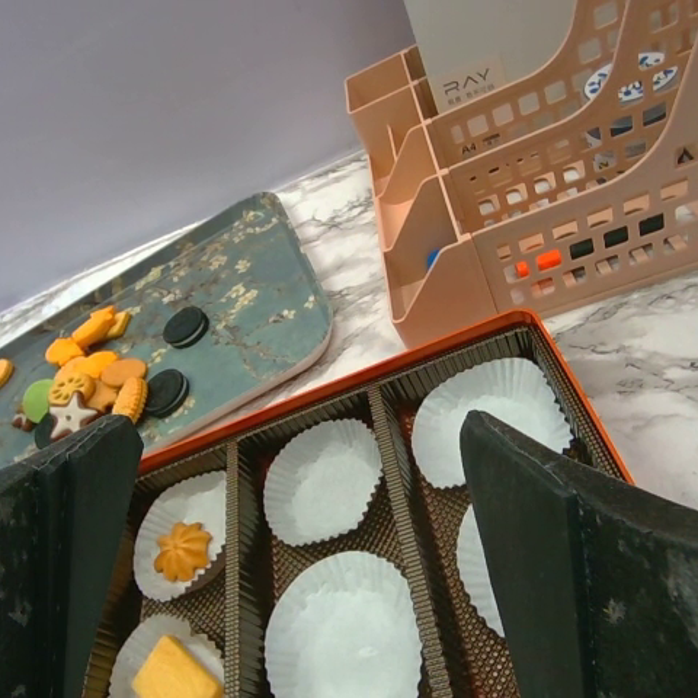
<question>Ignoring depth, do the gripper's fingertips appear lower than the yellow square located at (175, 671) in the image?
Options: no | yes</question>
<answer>no</answer>
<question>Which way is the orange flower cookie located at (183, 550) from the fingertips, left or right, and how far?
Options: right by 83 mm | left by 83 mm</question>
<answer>left by 83 mm</answer>
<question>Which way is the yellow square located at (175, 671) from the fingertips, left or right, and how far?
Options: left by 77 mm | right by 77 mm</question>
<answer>left by 77 mm</answer>
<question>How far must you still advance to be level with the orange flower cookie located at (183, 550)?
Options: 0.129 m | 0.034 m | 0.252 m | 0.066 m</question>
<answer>0.066 m</answer>
